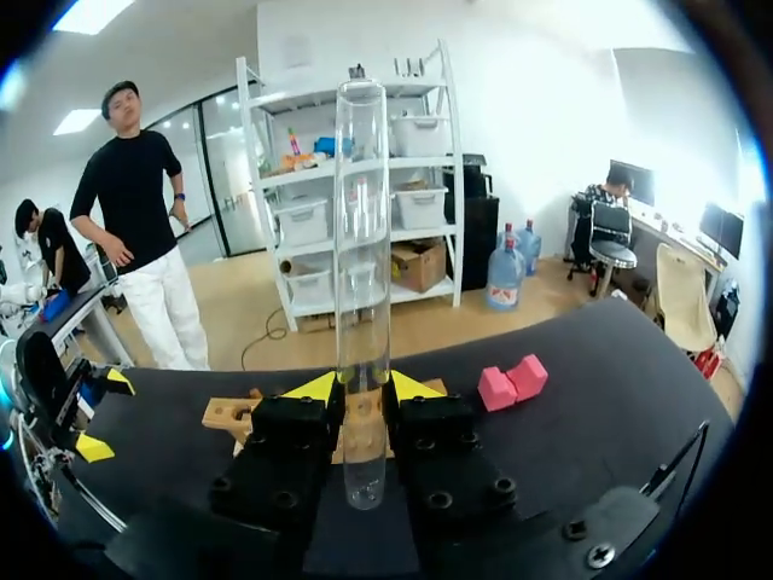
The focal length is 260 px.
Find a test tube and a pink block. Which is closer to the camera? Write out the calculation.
Test tube: pixel (364, 212), depth ≈ 8.9 cm
Pink block: pixel (498, 392), depth ≈ 24.7 cm
Comparison: 8.9 < 24.7
Closer: test tube
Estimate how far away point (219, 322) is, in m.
1.872
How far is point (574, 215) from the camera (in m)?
1.881
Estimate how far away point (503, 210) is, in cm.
193.6
